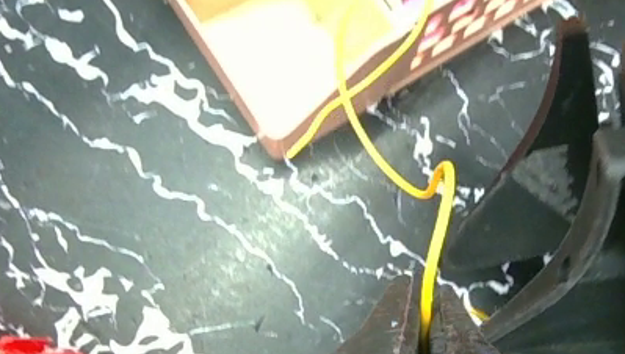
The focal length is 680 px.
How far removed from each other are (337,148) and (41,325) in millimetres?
162

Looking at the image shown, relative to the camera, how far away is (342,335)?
0.335 m

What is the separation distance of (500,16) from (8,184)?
0.258 m

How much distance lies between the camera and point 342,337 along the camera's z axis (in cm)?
33.5

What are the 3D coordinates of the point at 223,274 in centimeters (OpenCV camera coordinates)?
(-4.2, 4.8, 34.1)

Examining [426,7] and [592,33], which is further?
[592,33]

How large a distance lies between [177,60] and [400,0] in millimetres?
121

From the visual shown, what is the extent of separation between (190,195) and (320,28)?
10.9 centimetres

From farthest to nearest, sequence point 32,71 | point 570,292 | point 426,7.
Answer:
point 32,71 → point 426,7 → point 570,292

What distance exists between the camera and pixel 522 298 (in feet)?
0.676

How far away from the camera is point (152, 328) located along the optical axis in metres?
0.335

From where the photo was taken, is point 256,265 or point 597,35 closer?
point 256,265

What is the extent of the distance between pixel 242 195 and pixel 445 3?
0.457 feet

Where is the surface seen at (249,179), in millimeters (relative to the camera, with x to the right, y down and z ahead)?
(-30, 1, 352)

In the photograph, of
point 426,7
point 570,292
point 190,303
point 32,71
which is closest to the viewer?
point 570,292

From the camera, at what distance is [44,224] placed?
345mm

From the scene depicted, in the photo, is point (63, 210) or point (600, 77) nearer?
point (63, 210)

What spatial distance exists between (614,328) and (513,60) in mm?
208

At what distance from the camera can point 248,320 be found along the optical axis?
13.25 inches

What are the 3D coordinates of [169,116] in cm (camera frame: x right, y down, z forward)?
(-6.9, -3.0, 35.8)

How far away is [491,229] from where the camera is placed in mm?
296

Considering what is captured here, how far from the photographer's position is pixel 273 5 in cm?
36.8

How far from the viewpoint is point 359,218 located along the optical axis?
348 mm
